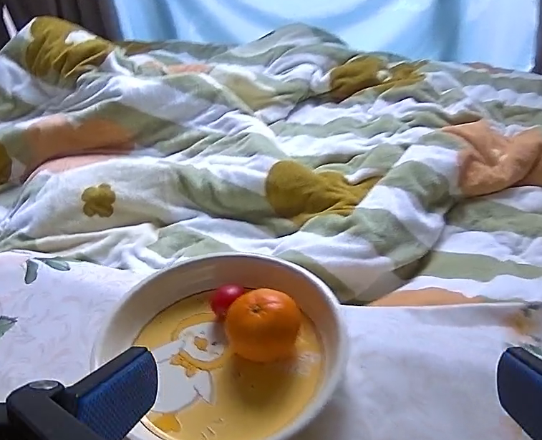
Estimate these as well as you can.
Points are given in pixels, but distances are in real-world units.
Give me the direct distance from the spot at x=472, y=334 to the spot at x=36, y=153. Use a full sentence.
Measured in 3D, the distance from the spot at x=472, y=334 to the spot at x=36, y=153 is 93.1 cm.
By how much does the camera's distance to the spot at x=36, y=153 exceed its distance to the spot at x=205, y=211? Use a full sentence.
Relative to the spot at x=205, y=211, the spot at x=36, y=153 is further back by 15.5 cm.
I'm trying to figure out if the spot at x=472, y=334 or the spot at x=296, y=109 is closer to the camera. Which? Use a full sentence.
The nearer to the camera, of the spot at x=472, y=334 and the spot at x=296, y=109, is the spot at x=472, y=334.
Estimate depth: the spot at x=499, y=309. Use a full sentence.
In camera coordinates, the spot at x=499, y=309 has a depth of 42.5 cm.
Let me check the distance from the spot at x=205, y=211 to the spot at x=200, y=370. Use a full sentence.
Measured point to point, the spot at x=205, y=211 and the spot at x=200, y=370 are 49.0 cm apart.
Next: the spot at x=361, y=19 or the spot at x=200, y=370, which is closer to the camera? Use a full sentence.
From the camera's viewpoint, the closer of the spot at x=361, y=19 and the spot at x=200, y=370 is the spot at x=200, y=370.
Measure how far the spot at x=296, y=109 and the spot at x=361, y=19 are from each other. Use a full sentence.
Going straight from the spot at x=296, y=109 to the spot at x=361, y=19 covers 51.8 cm.
